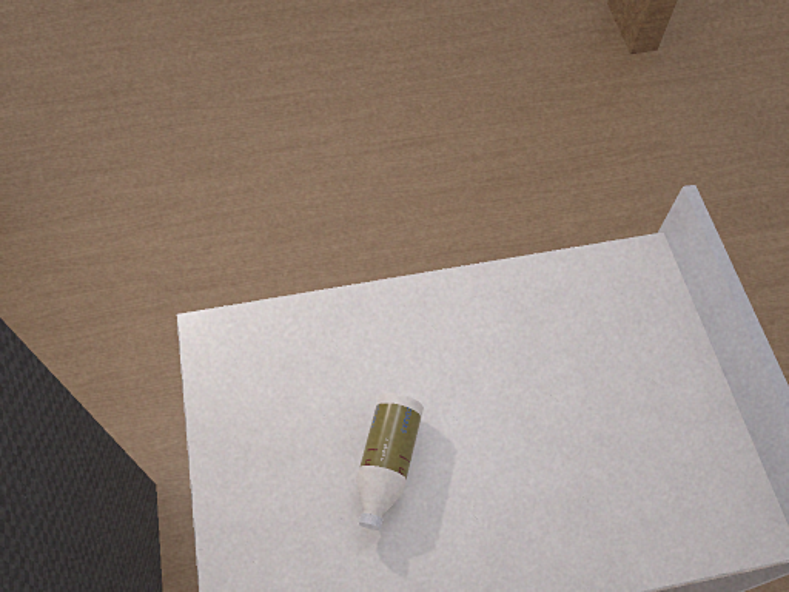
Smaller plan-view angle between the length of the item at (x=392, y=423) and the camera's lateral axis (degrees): 76
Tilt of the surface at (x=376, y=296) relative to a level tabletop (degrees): 0
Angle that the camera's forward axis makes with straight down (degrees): 28
